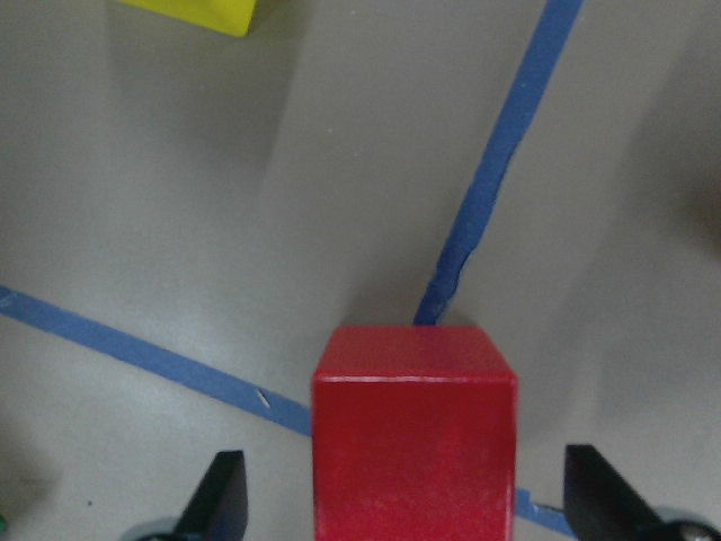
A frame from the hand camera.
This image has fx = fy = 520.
* **finger-to-red block near (414, 438) gap:** 4 centimetres
